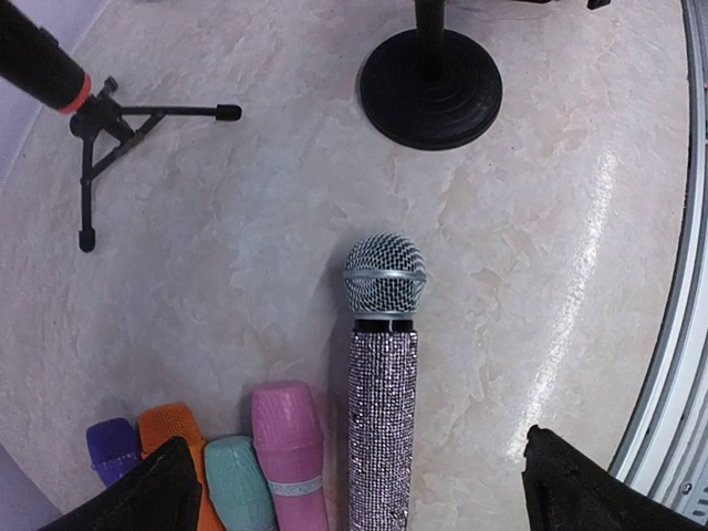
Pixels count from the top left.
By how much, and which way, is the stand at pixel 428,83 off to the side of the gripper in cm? Close to 5.5 centimetres to the right.
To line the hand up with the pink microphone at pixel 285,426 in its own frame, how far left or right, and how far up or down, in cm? Move 4.2 centimetres to the left and 9.5 centimetres down.
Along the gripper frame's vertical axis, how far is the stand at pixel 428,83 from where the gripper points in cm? 9.2 centimetres up.
